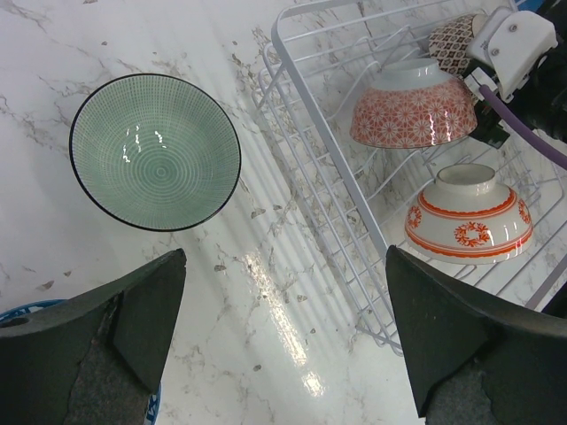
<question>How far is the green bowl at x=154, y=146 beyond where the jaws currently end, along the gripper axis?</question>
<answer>Approx. 14.2 cm</answer>
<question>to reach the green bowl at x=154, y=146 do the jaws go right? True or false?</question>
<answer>False</answer>
